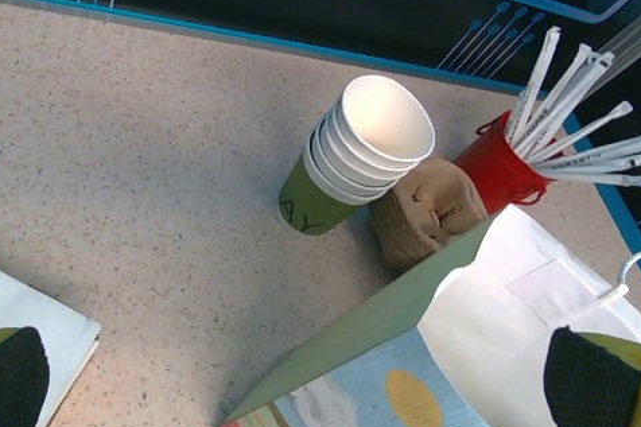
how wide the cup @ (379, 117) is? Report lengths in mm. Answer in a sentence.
The physical width of the cup @ (379, 117) comes out to 86 mm.

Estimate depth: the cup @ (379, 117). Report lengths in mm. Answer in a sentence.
Looking through the camera, the cup @ (379, 117) is about 466 mm away.

